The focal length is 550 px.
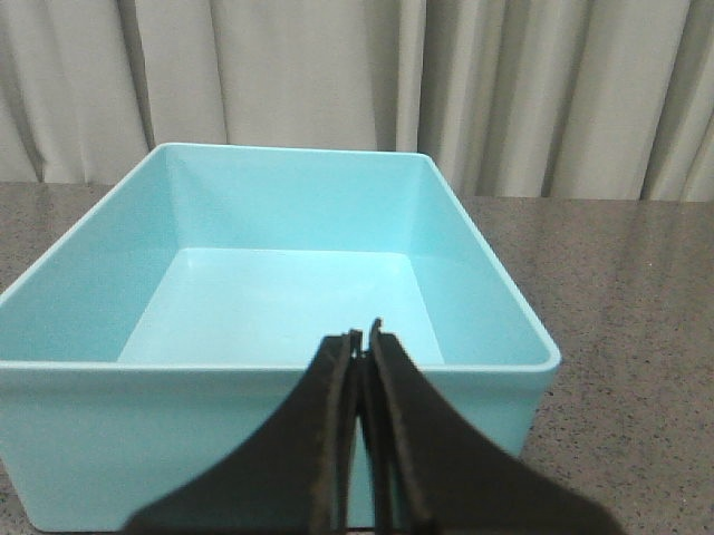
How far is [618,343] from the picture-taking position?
0.416 m

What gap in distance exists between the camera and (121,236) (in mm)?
373

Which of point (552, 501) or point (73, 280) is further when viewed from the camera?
point (73, 280)

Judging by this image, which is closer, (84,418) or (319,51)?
(84,418)

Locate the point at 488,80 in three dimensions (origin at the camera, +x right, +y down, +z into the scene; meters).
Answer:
(0.163, -0.203, 0.688)

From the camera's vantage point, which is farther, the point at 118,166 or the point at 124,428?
the point at 118,166

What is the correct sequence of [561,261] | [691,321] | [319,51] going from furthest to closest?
[319,51], [561,261], [691,321]

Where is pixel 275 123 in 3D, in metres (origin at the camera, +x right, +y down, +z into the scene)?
(-0.101, -0.146, 0.668)

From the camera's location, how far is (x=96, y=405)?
0.698ft

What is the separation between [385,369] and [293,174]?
40.7 centimetres

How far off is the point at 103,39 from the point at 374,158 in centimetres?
34.0

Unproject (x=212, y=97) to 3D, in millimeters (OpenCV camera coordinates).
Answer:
(-168, -168, 634)

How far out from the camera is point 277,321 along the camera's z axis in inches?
16.37

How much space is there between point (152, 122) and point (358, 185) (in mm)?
290

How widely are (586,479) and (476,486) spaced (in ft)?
0.914

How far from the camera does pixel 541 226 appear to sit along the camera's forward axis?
62.2cm

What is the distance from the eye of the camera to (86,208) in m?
0.599

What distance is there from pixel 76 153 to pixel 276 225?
314 mm

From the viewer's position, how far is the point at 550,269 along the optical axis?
0.527 meters

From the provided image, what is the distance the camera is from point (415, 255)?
0.495 m

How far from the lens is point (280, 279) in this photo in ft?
1.561

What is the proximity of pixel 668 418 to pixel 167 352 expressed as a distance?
0.327 m

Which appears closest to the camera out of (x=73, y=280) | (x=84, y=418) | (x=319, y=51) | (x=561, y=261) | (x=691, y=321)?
(x=84, y=418)
